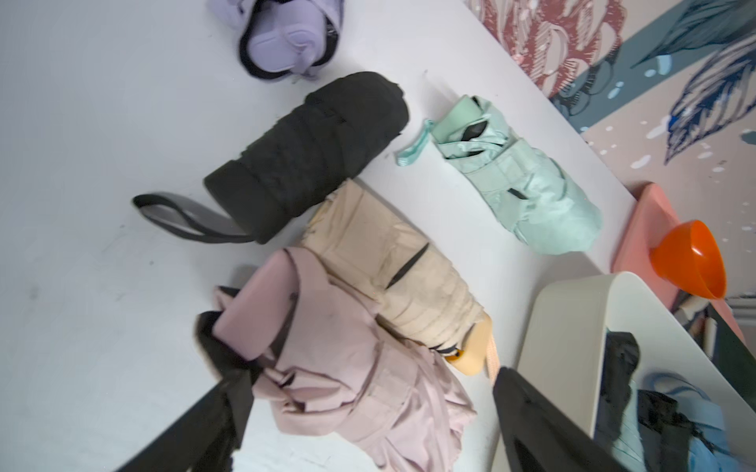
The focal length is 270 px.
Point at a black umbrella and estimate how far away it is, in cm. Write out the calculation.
Pixel: (306, 155)
Endpoints: (175, 234), (403, 100)
Span in the image = sqrt((403 - 175)^2 + (234 - 100)^2) = 264 px
Actual span: about 18.5 cm
Depth = focal length * actual span / span in the image = 270 * 18.5 / 264 = 18.9 cm
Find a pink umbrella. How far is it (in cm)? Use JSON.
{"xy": [327, 360], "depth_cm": 13.6}
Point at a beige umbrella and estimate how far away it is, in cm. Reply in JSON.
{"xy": [392, 266], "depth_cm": 18.2}
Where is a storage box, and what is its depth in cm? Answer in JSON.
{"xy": [573, 327], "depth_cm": 23.4}
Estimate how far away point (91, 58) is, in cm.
16.8
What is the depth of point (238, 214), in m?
0.160
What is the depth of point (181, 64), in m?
0.190
